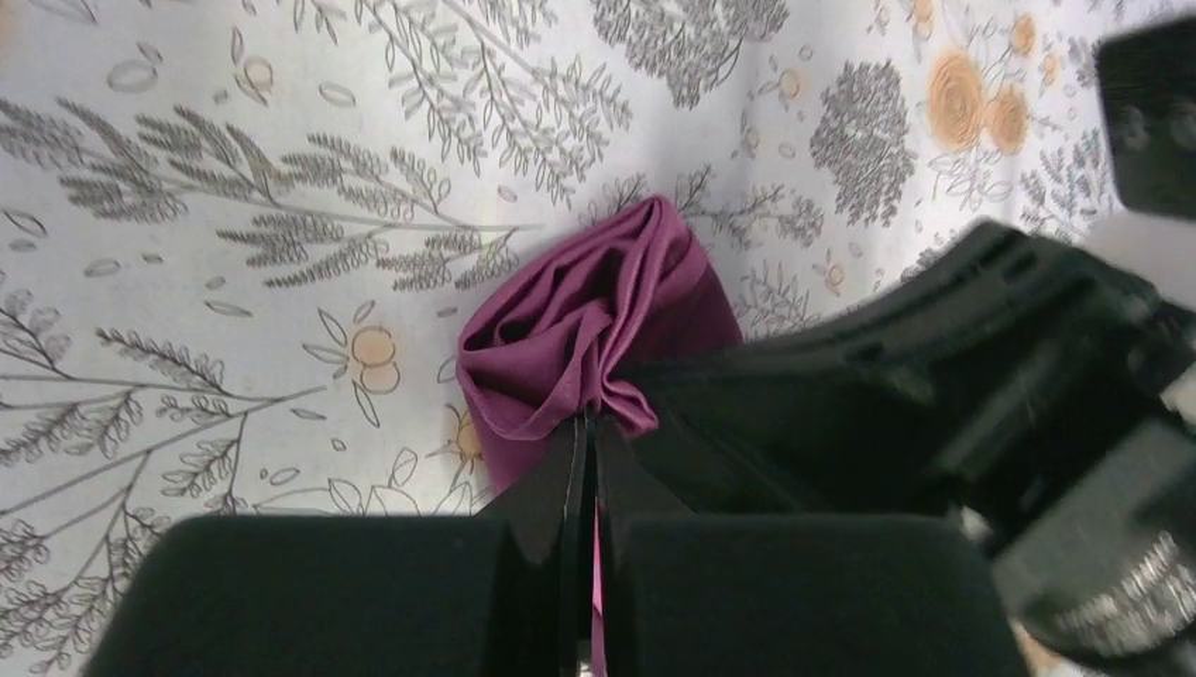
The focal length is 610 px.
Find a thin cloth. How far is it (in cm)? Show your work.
Position in the image: (617, 302)
Opposite edges: (467, 405), (718, 279)
Span in pixels = √((718 − 467)² + (405 − 279)²) = 281 px
Physical span ≈ 8.1 cm
Depth = focal length × physical span ÷ span in pixels = 610 × 8.1 ÷ 281 = 17.6 cm
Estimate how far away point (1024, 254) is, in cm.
12.3
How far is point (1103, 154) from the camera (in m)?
0.320
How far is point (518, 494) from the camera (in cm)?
9.2
